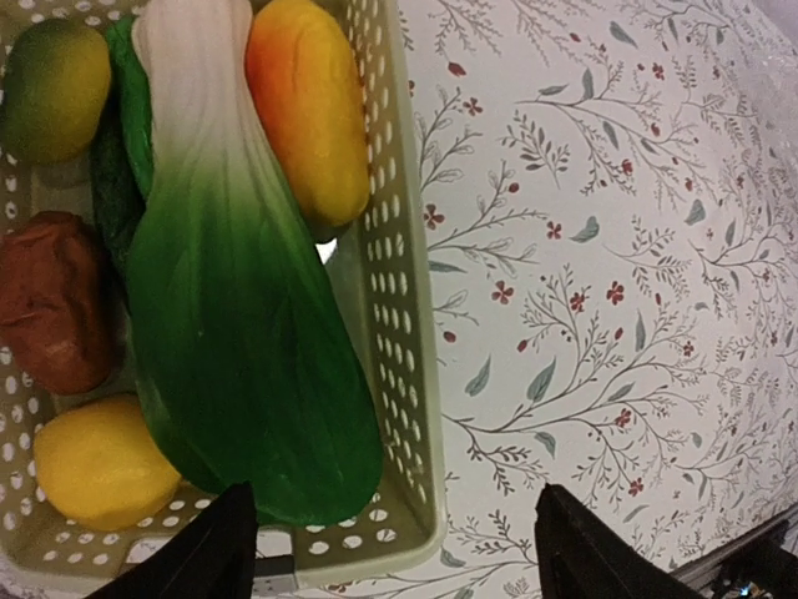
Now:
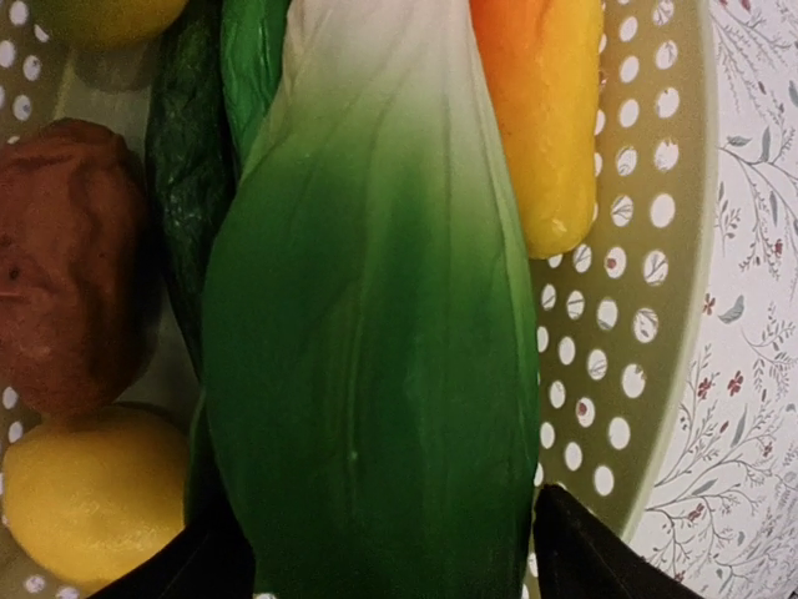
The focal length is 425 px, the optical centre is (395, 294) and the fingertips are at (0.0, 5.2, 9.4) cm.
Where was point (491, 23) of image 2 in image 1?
[266, 92]
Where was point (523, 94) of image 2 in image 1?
[292, 128]
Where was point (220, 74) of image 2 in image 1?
[128, 164]
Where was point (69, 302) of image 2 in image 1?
[64, 313]
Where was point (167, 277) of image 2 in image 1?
[121, 294]
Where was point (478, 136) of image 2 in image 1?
[247, 165]
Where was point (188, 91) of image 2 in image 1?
[112, 179]
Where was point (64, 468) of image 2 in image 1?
[76, 428]
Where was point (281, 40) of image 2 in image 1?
[151, 139]
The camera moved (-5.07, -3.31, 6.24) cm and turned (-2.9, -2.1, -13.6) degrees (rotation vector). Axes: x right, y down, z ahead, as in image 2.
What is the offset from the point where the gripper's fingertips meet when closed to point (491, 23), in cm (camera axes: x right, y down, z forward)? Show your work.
Same point in image 1: (266, 92)
Lens distortion: too large to triangulate
Depth ≈ 9.4 cm
Right of the camera ≈ 2.5 cm
Down from the camera ≈ -7.1 cm
Offset = (right, down, depth) − fingertips = (2.5, -7.1, 9.4) − (0.0, 5.2, 9.4) = (2.5, -12.3, 0.0) cm
If I closed now, would that point be between the fingertips? no
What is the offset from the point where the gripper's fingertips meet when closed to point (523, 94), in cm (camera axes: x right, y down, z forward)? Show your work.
Same point in image 1: (292, 128)
Lens distortion: too large to triangulate
Depth ≈ 9.7 cm
Right of the camera ≈ 3.3 cm
Down from the camera ≈ -5.1 cm
Offset = (right, down, depth) − fingertips = (3.3, -5.1, 9.7) − (0.0, 5.2, 9.4) = (3.3, -10.3, 0.3) cm
If I closed now, would that point be between the fingertips? no
